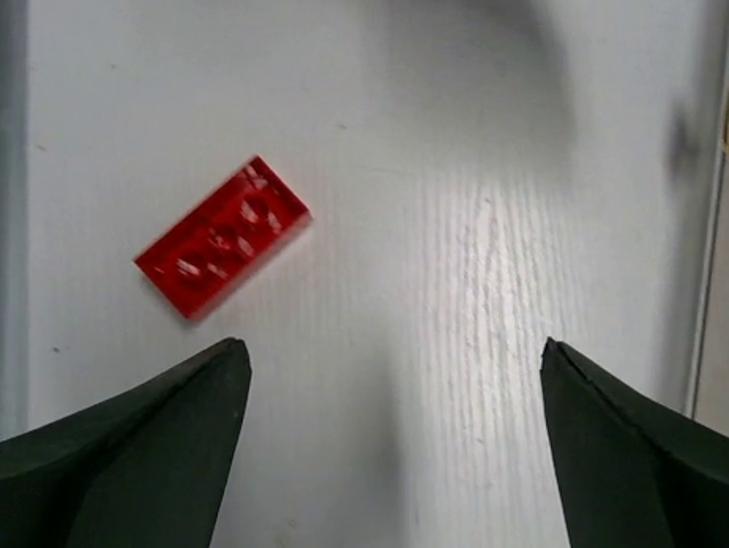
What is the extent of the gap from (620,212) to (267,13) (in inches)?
7.21

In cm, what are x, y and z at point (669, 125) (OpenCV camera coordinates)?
(14.3, -7.0, 27.9)

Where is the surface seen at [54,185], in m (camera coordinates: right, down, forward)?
(-0.130, -0.037, 0.272)

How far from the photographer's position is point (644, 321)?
26.6 centimetres

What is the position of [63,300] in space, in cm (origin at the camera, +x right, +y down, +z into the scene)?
(-12.4, 1.1, 26.6)

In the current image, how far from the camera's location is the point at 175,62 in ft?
0.918

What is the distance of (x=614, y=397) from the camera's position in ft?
0.338

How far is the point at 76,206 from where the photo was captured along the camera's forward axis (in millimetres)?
271

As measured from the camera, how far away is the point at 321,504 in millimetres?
255

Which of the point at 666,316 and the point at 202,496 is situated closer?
the point at 202,496

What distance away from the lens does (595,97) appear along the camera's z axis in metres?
0.280

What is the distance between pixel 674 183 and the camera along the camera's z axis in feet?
0.902

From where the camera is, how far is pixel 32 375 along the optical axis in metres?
0.262

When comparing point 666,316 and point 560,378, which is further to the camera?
point 666,316

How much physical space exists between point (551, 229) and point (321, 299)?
10.7 centimetres

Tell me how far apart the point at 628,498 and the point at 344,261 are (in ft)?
0.628

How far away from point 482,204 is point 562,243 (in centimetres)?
4.0

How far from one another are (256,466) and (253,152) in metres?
0.133

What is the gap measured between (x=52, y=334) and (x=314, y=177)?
12.6cm

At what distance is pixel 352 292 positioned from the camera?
0.267 m

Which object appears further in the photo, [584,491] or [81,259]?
[81,259]
